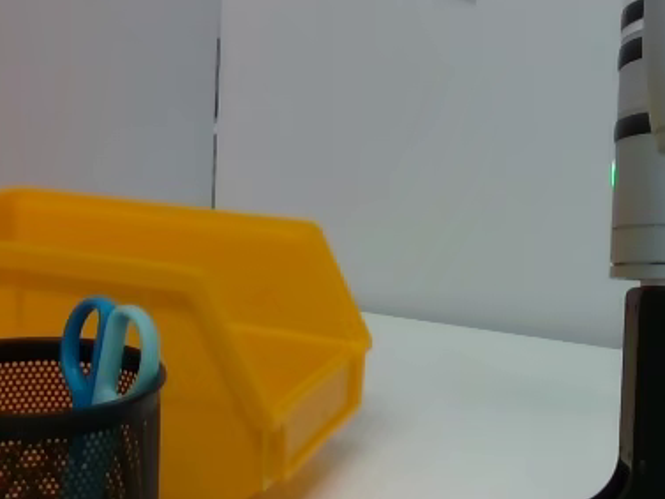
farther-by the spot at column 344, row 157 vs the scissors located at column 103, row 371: 49.8 centimeters
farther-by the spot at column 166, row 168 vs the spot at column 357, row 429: 22.4 centimeters
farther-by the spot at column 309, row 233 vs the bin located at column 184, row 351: 10.8 centimeters
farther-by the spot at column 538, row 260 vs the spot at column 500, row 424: 20.6 centimeters
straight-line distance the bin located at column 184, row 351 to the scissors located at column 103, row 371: 8.5 centimeters
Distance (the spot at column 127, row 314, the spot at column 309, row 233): 21.1 centimeters
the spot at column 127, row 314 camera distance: 35.8 centimeters
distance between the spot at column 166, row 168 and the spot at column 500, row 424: 34.7 centimeters
